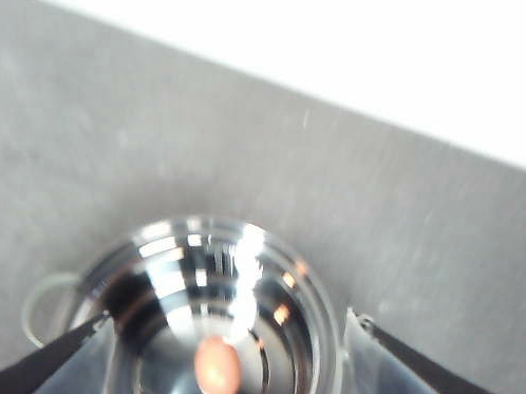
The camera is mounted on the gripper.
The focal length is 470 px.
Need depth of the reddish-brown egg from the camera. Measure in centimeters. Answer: 43.7 centimeters
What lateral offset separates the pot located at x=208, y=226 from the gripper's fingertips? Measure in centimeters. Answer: left: 2.7 centimeters
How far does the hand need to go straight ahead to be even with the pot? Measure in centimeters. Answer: 29.9 centimeters
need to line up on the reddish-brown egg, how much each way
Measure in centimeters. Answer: left: 1.8 centimeters and down: 20.2 centimeters
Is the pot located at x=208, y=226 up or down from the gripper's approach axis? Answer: down
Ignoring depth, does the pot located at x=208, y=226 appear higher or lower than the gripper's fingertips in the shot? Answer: higher
